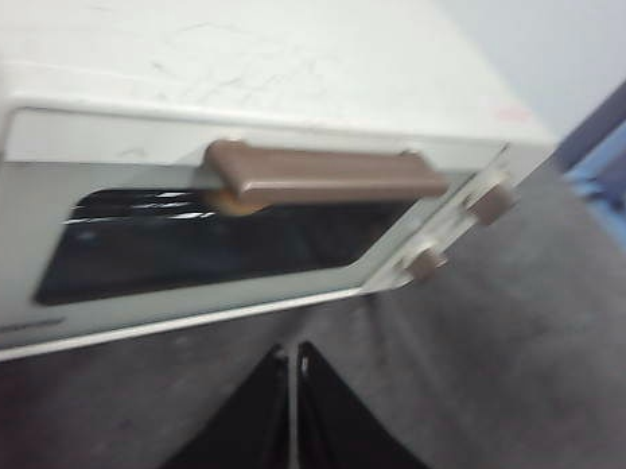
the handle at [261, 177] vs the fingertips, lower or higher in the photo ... higher
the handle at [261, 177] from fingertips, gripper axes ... left: 13 millimeters, then up: 2 millimeters, then forward: 113 millimeters
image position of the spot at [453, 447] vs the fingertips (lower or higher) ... lower
